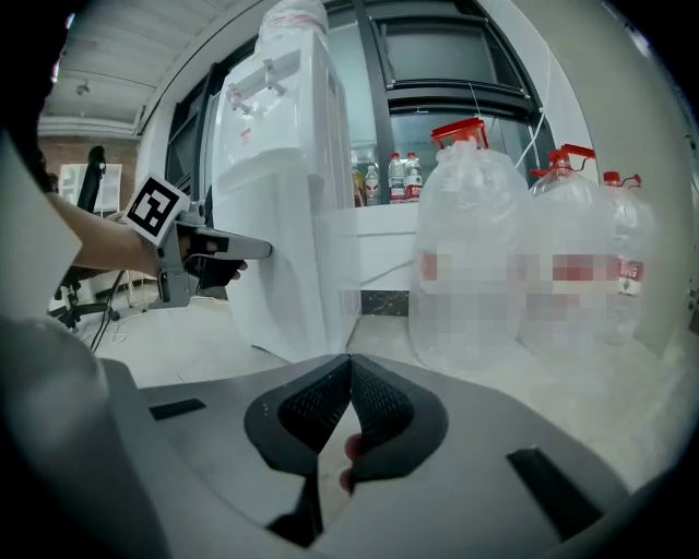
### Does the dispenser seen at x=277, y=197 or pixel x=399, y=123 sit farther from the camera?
Pixel x=399, y=123.

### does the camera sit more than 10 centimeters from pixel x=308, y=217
Yes.

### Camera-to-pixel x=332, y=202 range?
Around 33.8 centimeters.

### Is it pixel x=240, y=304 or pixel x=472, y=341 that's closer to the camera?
Pixel x=472, y=341.

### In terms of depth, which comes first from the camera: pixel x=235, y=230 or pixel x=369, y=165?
Pixel x=235, y=230.

